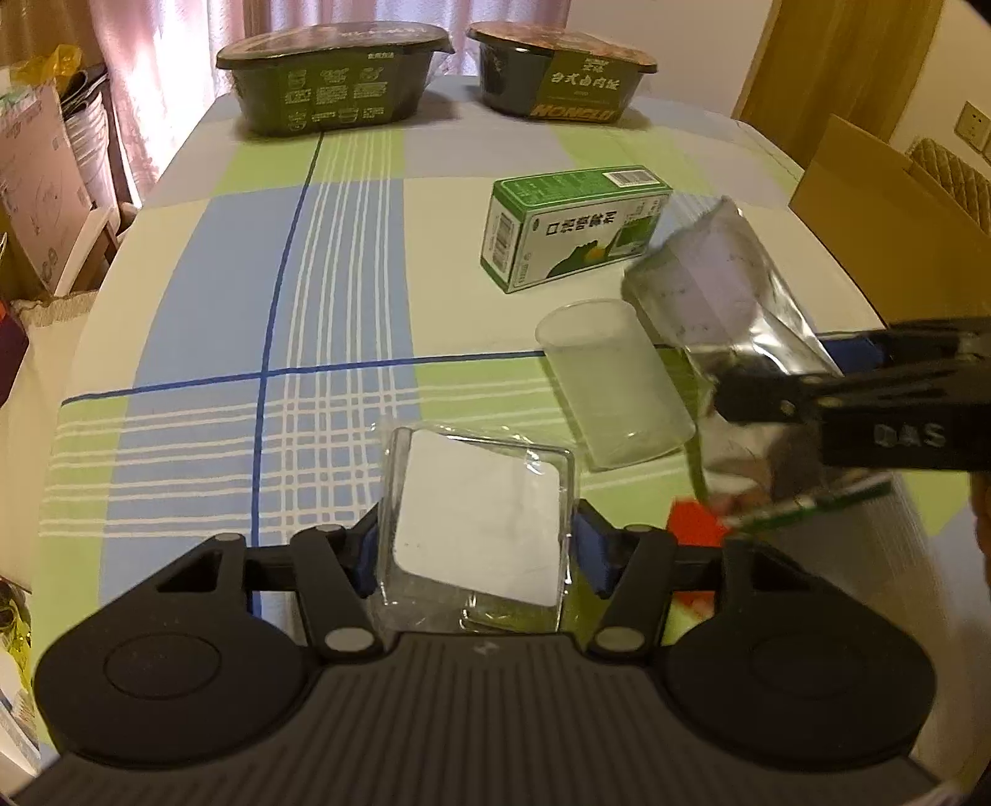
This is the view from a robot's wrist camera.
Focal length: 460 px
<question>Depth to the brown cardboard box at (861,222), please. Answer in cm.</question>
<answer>~31.2 cm.</answer>
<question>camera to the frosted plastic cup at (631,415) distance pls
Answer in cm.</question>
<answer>~19.4 cm.</answer>
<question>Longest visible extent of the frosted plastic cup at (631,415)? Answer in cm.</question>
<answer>~8.2 cm.</answer>
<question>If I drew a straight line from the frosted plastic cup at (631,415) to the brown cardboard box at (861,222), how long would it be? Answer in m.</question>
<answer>~0.368 m.</answer>
